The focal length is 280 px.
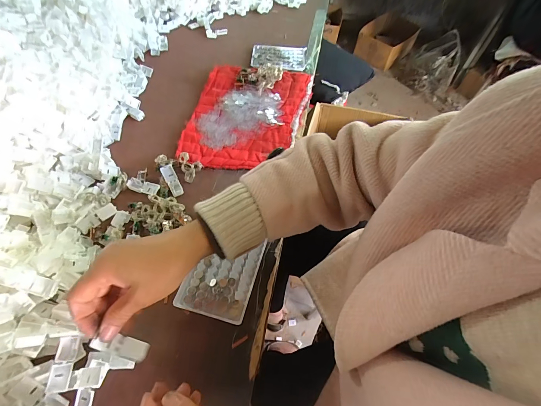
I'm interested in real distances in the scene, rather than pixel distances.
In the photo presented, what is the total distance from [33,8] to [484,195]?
0.82 metres

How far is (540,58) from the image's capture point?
1.28m

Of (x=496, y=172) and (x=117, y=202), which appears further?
(x=117, y=202)

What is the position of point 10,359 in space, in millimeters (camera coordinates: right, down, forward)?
(-281, 169, 306)

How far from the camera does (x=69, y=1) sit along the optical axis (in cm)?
59.2

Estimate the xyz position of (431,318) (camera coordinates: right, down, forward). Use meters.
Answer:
(0.111, 0.080, 0.189)

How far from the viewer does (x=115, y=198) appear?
0.46 m

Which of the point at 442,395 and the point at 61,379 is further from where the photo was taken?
the point at 61,379

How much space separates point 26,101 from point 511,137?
2.036 ft

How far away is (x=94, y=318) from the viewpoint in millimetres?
268

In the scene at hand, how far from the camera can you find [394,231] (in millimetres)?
240

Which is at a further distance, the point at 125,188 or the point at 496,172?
the point at 125,188

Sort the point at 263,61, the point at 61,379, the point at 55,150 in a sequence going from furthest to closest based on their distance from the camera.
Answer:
the point at 263,61 > the point at 55,150 > the point at 61,379

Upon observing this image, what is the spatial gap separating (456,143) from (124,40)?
2.454ft

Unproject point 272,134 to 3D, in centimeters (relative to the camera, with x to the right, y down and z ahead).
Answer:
(0.4, -13.4, 54.7)

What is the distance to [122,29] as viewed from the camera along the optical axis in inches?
25.88

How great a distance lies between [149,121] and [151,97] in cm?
6.6

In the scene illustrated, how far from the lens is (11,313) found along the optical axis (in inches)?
12.32

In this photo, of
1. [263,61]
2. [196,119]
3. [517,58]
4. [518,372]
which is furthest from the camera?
[517,58]

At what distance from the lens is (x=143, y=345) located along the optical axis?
292 mm

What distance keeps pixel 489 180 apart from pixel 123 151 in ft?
1.80

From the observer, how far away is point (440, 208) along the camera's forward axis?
0.21 m

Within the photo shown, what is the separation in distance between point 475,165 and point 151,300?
291mm
